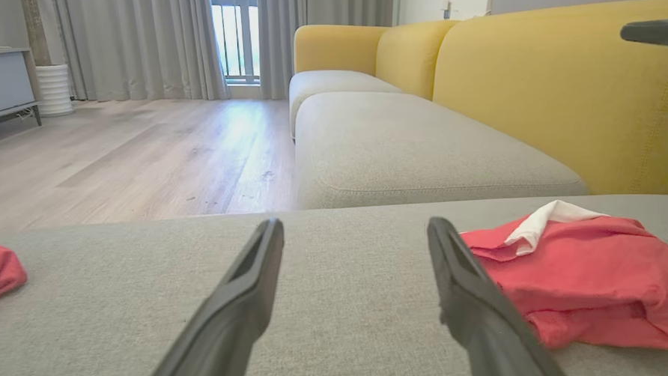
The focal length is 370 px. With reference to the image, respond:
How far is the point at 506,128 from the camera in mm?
1051

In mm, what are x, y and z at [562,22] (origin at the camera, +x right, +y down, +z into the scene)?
(552, -400, 853)

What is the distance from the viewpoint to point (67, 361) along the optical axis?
9.01 inches

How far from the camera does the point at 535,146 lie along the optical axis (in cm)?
91.4

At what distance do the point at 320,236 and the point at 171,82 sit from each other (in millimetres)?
3681

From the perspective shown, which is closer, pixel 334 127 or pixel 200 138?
pixel 334 127

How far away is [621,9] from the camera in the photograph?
706 mm

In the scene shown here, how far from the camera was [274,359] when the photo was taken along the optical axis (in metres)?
0.227

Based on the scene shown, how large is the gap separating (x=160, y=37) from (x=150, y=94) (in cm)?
53.0

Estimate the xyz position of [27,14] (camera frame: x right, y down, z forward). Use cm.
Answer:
(-215.9, -122.3, 262.0)

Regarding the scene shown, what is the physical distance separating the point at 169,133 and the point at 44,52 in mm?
1343

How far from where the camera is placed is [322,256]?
0.334m

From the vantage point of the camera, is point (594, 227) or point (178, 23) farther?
point (178, 23)

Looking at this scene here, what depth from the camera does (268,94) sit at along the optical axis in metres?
3.668

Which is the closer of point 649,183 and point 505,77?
point 649,183

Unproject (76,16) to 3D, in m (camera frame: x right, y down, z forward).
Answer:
(-2.252, -1.503, 3.269)

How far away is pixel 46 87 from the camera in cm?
270.4

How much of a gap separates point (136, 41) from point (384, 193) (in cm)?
361.4

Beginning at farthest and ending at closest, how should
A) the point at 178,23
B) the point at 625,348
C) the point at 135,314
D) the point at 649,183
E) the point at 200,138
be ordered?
the point at 178,23
the point at 200,138
the point at 649,183
the point at 135,314
the point at 625,348

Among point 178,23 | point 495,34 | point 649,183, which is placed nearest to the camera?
point 649,183

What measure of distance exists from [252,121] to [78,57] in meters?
1.964

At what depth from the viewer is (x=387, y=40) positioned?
7.891ft

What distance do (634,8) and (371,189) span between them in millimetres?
636
